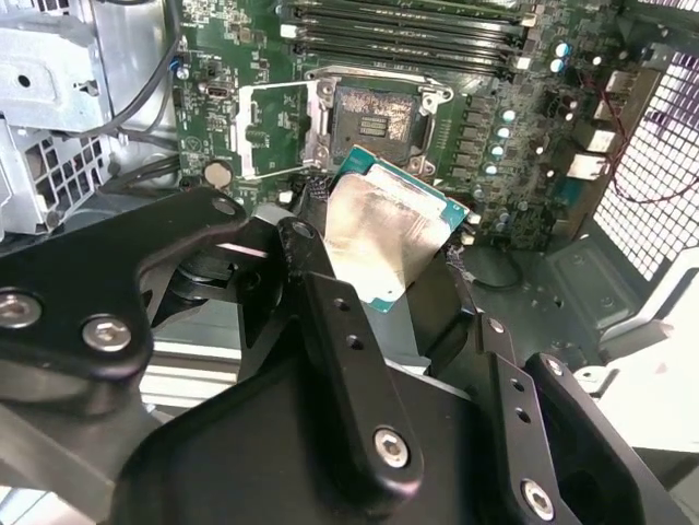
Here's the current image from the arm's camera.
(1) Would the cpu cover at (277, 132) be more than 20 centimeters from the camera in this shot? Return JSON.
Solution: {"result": true}
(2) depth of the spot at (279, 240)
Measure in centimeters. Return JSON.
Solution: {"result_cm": 10.8}
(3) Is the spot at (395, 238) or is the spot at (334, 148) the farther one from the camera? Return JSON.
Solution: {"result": "spot at (334, 148)"}
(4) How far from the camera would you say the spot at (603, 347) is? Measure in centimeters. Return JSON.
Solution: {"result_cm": 24.7}
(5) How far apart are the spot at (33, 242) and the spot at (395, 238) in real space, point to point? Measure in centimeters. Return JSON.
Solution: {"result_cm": 26.4}
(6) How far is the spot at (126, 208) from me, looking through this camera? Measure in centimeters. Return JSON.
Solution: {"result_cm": 34.9}
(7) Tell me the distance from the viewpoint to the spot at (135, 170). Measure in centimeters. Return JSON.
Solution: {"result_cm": 34.3}
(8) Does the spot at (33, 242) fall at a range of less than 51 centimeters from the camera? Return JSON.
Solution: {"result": true}
